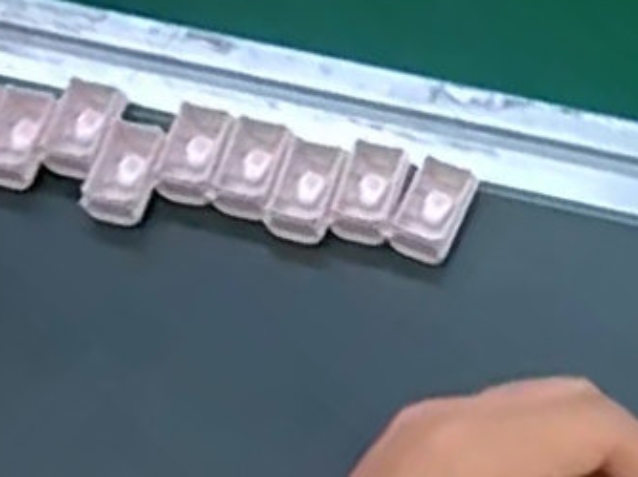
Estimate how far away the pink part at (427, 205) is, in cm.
45.9
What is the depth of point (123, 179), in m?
0.460
